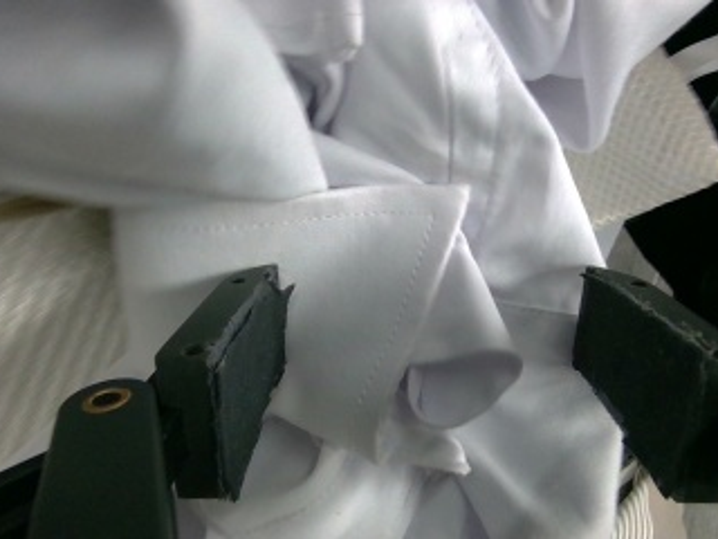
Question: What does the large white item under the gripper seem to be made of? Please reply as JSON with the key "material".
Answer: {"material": "fabric"}

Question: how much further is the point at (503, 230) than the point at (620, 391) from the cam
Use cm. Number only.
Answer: 2.9

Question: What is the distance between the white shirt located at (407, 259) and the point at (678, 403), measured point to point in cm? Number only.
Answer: 5.2

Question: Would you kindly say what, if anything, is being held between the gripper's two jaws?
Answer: The gripper's jaws are open and don't appear to be gripping anything.

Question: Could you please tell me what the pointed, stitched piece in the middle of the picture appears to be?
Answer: It appears to be the collar of a white shirt.

